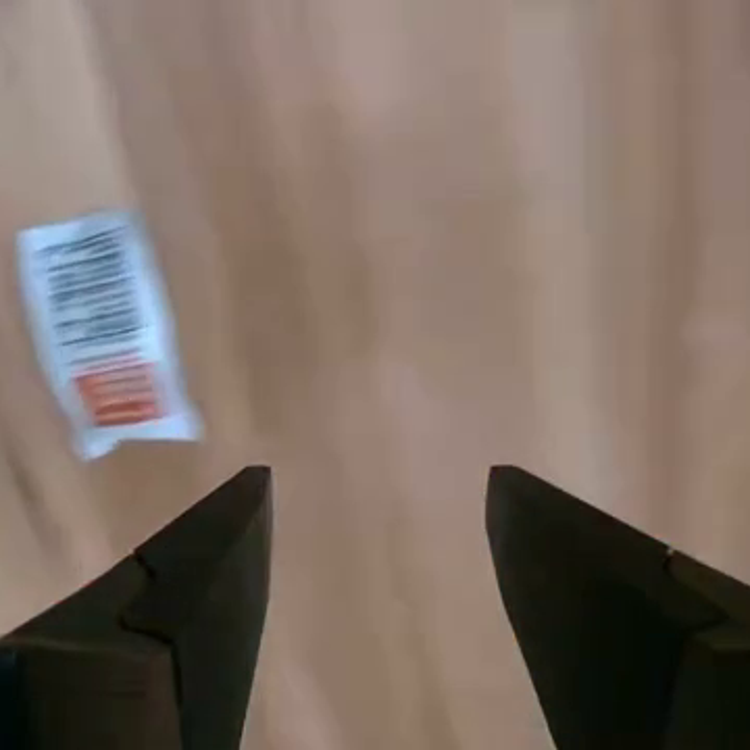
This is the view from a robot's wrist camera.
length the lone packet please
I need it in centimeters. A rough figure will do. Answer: I make the lone packet about 6 centimeters.
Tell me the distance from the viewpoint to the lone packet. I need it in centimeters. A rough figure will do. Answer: I'd say 17 centimeters.
